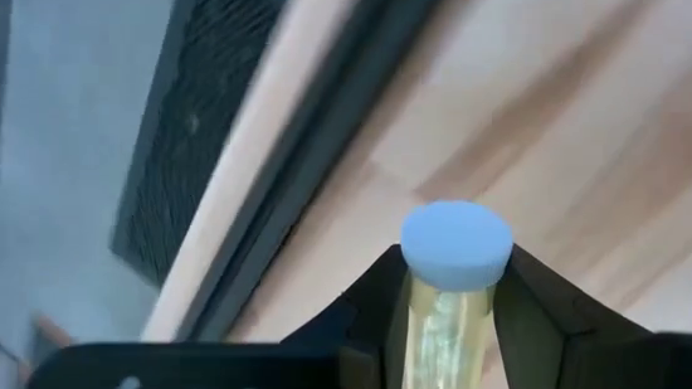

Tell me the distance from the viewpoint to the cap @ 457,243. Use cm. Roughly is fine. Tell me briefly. Close to 9cm.
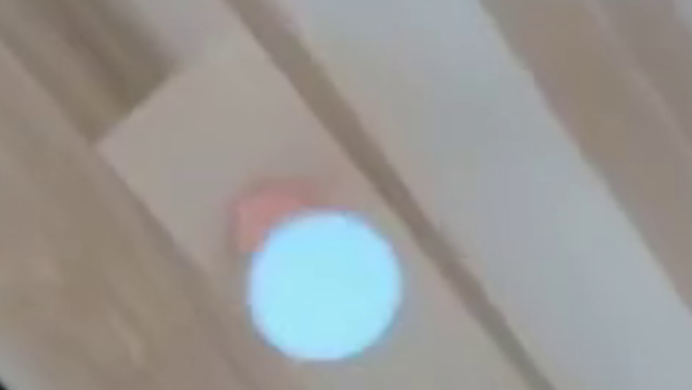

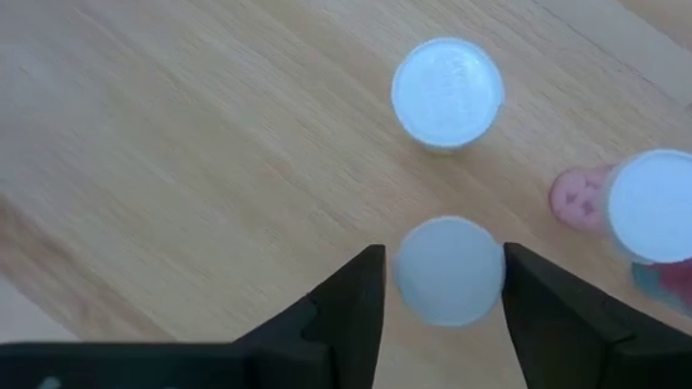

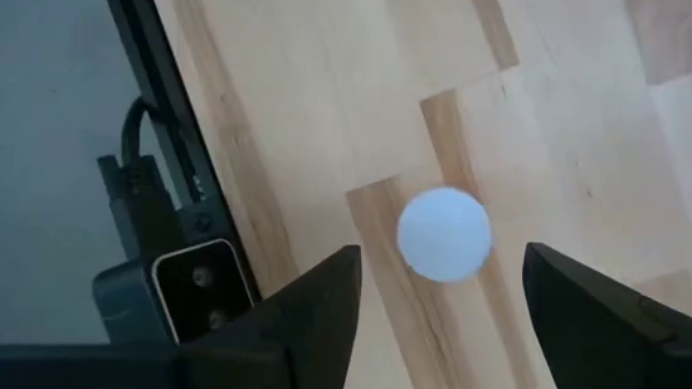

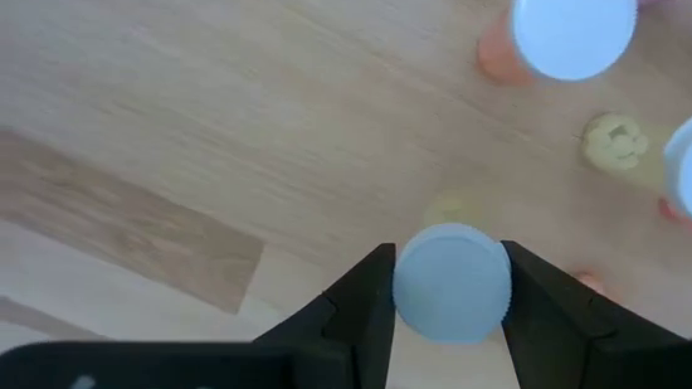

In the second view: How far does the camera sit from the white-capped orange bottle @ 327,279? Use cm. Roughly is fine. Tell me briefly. The camera is 16cm from the white-capped orange bottle @ 327,279.
